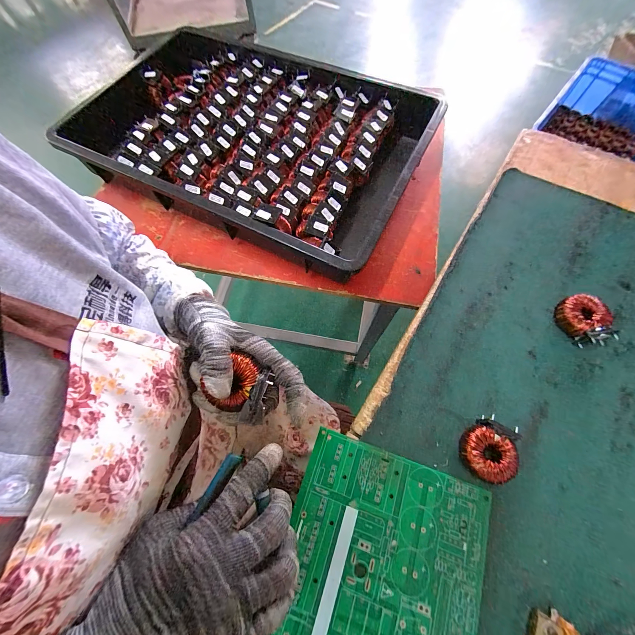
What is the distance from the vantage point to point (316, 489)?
0.28m

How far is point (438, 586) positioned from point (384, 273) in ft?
1.20

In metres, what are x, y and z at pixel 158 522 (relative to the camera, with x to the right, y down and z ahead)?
(-0.114, 0.147, 0.195)

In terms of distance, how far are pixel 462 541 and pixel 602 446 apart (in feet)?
0.61

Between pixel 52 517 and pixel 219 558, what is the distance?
93 millimetres

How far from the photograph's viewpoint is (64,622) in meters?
0.16

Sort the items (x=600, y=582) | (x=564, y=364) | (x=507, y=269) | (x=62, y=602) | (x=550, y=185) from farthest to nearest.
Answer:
(x=550, y=185) > (x=507, y=269) > (x=564, y=364) > (x=600, y=582) > (x=62, y=602)

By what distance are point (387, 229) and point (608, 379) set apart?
1.118 ft

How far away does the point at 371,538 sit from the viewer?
0.27 metres

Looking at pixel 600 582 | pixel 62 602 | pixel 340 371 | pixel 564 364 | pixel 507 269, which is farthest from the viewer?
pixel 340 371

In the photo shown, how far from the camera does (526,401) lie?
1.020 ft

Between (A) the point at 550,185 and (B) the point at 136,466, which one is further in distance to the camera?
(A) the point at 550,185

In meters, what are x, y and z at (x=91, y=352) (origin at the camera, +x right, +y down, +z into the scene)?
(-0.150, 0.023, 0.180)

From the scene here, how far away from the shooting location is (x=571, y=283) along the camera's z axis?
1.197ft

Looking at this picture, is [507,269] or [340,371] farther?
[340,371]

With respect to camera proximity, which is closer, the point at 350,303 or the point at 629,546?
the point at 629,546

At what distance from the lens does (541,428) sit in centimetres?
29.9

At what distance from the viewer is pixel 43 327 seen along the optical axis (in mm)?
162

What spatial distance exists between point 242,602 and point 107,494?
106mm

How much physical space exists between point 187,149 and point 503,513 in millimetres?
642

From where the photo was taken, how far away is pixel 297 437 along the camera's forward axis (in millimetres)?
396

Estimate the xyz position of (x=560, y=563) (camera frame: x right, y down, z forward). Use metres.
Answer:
(0.229, 0.231, 0.255)

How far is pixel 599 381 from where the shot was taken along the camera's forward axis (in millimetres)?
313
